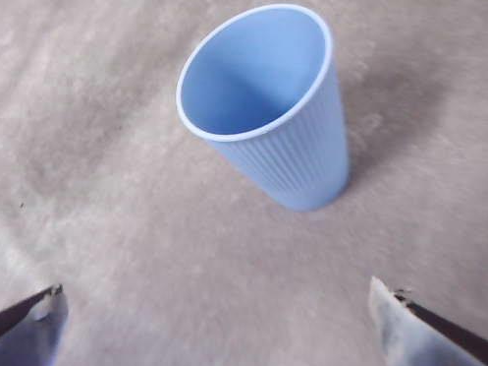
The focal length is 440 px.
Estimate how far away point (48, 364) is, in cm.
11.9
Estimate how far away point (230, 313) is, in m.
0.283
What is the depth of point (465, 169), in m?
0.258
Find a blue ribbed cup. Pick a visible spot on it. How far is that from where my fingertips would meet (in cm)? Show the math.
Where the fingertips would meet: pixel (222, 296), depth ≈ 13.4 cm
Blue ribbed cup: pixel (257, 93), depth ≈ 26.3 cm
Ahead = object depth - fingertip depth = 26.3 - 13.4 = 12.9 cm
Right of the fingertips ≈ 2.1 cm
Down from the fingertips ≈ -9.5 cm
Total distance = √(ahead² + right² + down²) = √(12.9² + 2.1² + (-9.5)²) = 16.2 cm
